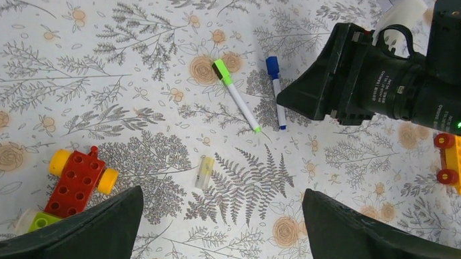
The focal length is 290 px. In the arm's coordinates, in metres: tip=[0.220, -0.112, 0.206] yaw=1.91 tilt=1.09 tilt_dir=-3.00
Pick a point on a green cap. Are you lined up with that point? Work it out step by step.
Green cap: pixel (220, 68)
Where the gripper would land if lowered straight down: (164, 207)
Offset right in the image ≈ 0.060 m
Offset up in the image ≈ 0.176 m
Image right, in the arm's axes = (cos(yaw), sin(yaw)) = (cos(1.91), sin(1.91)) = (-0.333, 0.943)
Image up, in the arm's axes = (-sin(yaw), cos(yaw)) = (-0.943, -0.333)
Move = offset right × image right + offset up × image up = 0.060 × (-0.333, 0.943) + 0.176 × (-0.943, -0.333) = (-0.186, -0.002) m
Target = tip + move = (0.220, -0.112) + (-0.186, -0.002) = (0.034, -0.114) m
Distance to move = √((-0.186)² + (-0.002)²) = 0.186 m
Lined up (within 0.02 m)? 0.186 ≥ 0.02, so no
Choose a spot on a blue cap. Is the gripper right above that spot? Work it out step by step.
Blue cap: pixel (273, 68)
Where the gripper would land if lowered straight down: (164, 207)
Offset right in the image ≈ 0.139 m
Offset up in the image ≈ 0.194 m
Image right, in the arm's axes = (cos(yaw), sin(yaw)) = (cos(1.91), sin(1.91)) = (-0.333, 0.943)
Image up, in the arm's axes = (-sin(yaw), cos(yaw)) = (-0.943, -0.333)
Move = offset right × image right + offset up × image up = 0.139 × (-0.333, 0.943) + 0.194 × (-0.943, -0.333) = (-0.229, 0.066) m
Target = tip + move = (0.220, -0.112) + (-0.229, 0.066) = (-0.009, -0.046) m
Distance to move = √((-0.229)² + 0.066²) = 0.238 m
Lined up (within 0.02 m)? 0.238 ≥ 0.02, so no
